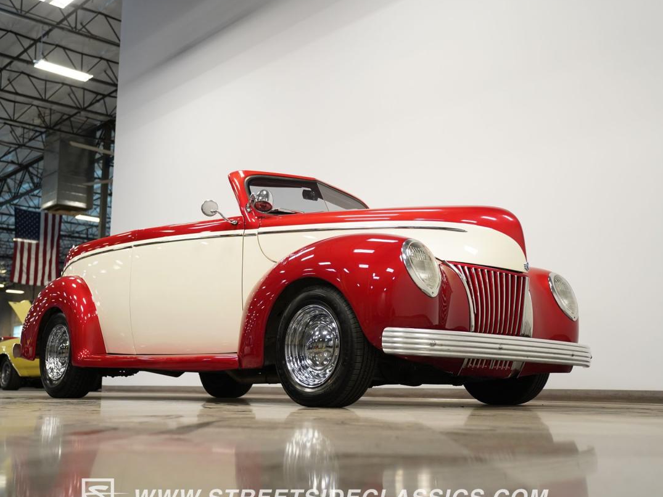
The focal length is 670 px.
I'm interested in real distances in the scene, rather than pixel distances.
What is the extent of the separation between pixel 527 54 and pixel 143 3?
23.4 ft

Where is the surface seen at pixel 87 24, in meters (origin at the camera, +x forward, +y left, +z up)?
(14.97, 5.48, 5.03)

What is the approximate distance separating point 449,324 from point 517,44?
3645 mm

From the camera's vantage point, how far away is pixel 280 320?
12.0 ft

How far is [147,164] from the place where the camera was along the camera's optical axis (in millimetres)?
9915

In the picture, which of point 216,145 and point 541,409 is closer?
point 541,409

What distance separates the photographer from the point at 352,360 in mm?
3132

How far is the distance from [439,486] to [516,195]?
4889 millimetres

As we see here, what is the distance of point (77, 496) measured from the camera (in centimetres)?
108

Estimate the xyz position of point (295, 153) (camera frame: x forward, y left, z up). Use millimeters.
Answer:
(7708, 412, 1093)

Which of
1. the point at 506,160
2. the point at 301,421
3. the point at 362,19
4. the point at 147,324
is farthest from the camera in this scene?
the point at 362,19

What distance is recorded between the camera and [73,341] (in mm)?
4972

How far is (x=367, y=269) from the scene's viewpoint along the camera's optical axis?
124 inches

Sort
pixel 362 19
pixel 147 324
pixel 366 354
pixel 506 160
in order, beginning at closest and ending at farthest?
pixel 366 354
pixel 147 324
pixel 506 160
pixel 362 19

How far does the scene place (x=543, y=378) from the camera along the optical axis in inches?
167

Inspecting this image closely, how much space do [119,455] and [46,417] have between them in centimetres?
141

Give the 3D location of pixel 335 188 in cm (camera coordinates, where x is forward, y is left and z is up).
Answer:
(521, -3, 46)

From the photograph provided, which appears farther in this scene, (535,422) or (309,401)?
(309,401)

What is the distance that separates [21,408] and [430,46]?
4939 mm

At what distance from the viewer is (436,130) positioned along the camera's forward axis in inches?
251

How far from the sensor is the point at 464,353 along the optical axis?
10.4 feet

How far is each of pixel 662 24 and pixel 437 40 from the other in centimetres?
202

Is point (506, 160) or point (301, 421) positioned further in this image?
point (506, 160)
